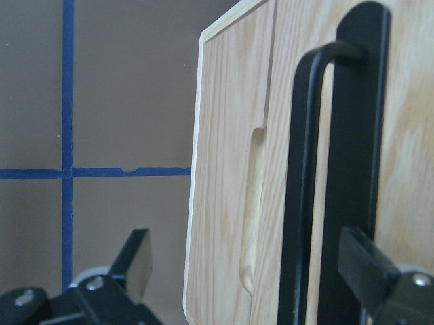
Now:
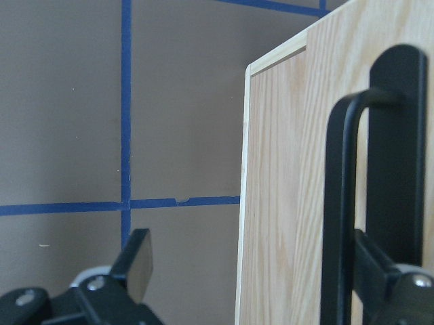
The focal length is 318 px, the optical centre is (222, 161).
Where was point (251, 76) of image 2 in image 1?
[204, 42]
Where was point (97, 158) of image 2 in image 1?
[34, 122]
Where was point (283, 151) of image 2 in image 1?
[230, 118]
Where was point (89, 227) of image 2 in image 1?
[26, 195]
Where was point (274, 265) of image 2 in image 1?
[218, 233]
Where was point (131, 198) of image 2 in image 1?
[73, 166]
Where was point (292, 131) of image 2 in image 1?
[238, 97]
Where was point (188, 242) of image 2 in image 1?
[135, 212]
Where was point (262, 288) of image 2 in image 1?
[208, 257]
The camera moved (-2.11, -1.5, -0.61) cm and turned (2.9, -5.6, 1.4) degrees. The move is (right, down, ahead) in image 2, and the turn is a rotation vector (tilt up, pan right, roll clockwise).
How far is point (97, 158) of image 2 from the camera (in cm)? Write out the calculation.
In image 1: (34, 122)
Lens distortion: small
Without the rotation = (34, 122) rotated by (-2.9, 5.6, -1.4) degrees = (74, 144)
Shift in x = 74 - 97 = -23 px
Pixels from centre = 74 - 222 = -148 px
Depth = (focal length * move right - pixels from centre * move ahead) / shift = (318 * (-2.11) - (-148) * (-0.61)) / (-23) = (-670.98 - 90.28) / (-23) = -761.26 / (-23) = 33.1 cm
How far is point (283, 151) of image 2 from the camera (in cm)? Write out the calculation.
In image 1: (230, 118)
Lens distortion: small
Without the rotation = (230, 118) rotated by (-2.9, 5.6, -1.4) degrees = (260, 133)
Shift in x = 260 - 283 = -23 px
Pixels from centre = 260 - 222 = 38 px
Depth = (focal length * move right - pixels from centre * move ahead) / shift = (318 * (-2.11) - 38 * (-0.61)) / (-23) = (-670.98 - (-23.18)) / (-23) = -647.8 / (-23) = 28.2 cm
